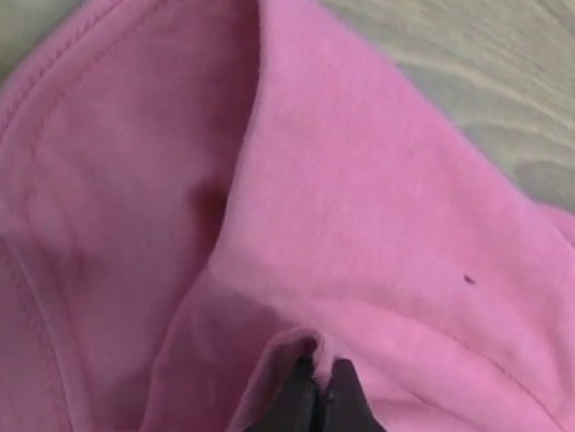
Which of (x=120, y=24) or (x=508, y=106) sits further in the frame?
(x=508, y=106)

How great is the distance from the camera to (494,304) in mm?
204

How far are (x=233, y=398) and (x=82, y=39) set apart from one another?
94mm

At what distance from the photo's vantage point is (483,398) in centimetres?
21.2

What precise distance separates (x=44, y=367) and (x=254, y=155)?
68mm

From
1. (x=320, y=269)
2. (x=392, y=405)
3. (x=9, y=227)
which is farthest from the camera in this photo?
(x=392, y=405)

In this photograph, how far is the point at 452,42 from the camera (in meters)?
0.193

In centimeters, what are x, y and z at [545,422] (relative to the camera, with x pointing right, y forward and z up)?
(8.7, 22.7, -6.9)

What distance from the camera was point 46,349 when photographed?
0.163m

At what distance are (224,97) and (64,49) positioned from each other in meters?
0.035

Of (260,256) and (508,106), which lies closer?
(260,256)

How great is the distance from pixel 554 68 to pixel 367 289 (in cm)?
9.1

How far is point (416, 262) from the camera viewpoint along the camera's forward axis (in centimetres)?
18.9

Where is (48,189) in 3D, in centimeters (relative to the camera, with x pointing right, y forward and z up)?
(-5.1, 15.8, 0.5)

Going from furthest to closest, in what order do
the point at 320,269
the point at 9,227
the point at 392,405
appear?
1. the point at 392,405
2. the point at 320,269
3. the point at 9,227

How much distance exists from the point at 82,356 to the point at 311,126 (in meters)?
0.076

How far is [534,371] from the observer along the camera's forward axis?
0.713 ft

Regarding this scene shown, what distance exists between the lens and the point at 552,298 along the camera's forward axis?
211 mm

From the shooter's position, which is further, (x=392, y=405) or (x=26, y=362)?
(x=392, y=405)

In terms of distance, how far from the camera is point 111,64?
15.8 cm

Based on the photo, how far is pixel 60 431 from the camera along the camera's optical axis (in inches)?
6.63

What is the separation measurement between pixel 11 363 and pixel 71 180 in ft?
0.140

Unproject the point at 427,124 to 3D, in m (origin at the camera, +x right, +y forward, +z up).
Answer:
(0.036, 0.183, 0.023)
